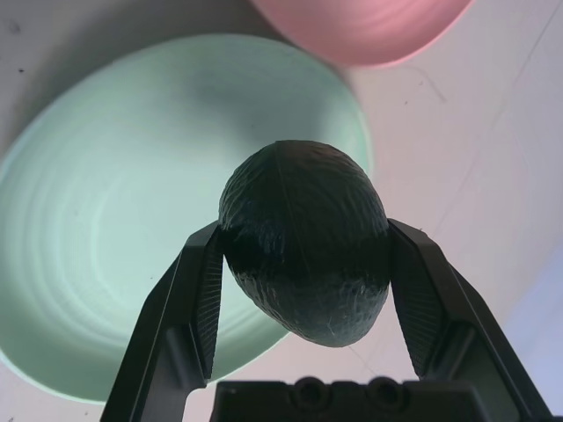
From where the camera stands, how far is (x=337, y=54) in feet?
0.490

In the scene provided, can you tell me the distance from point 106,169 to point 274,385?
0.377ft

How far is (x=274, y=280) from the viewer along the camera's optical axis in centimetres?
10.1

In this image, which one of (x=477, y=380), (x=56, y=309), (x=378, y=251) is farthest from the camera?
(x=56, y=309)

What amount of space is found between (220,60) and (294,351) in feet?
0.752

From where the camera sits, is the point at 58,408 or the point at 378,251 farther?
the point at 58,408

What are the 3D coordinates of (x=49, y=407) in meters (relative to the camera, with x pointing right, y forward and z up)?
(-0.127, 0.191, -0.110)

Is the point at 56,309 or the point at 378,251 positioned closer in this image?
the point at 378,251

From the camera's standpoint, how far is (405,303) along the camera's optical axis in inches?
4.09

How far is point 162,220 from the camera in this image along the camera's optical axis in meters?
0.165

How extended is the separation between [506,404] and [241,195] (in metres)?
0.080

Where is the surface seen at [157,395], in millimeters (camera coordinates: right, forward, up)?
(-24, 69, -37)

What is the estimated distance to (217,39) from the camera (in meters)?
0.132

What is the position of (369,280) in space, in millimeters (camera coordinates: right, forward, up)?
(27, 102, -21)

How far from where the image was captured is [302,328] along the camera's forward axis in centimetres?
10.6

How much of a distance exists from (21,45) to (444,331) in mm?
150

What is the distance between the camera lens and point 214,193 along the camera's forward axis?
17.2 centimetres

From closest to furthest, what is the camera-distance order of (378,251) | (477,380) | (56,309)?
1. (477,380)
2. (378,251)
3. (56,309)

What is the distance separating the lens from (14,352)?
0.148 metres

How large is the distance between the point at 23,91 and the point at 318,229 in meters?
0.111

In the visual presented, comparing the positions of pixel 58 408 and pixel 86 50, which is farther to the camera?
pixel 58 408

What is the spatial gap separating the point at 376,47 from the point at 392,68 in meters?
0.026

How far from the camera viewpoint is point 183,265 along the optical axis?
0.313 feet
